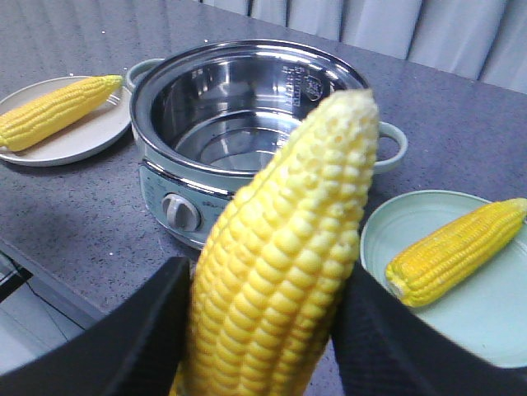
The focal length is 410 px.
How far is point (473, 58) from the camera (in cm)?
68.5
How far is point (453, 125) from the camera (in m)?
0.61
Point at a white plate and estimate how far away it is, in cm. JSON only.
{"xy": [100, 128], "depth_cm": 58.6}
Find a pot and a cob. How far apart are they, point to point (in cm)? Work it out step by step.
Pot: at (215, 107), depth ~ 51.0 cm
Cob: at (39, 119), depth ~ 53.6 cm
Gap across the image ~ 23.4 cm
Depth gap = 53.6 - 51.0 = 2.6 cm
Straight-line distance = sqrt(gap across the image**2 + depth gap**2) = sqrt(23.4**2 + 2.6**2) = 23.5 cm
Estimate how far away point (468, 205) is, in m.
0.47
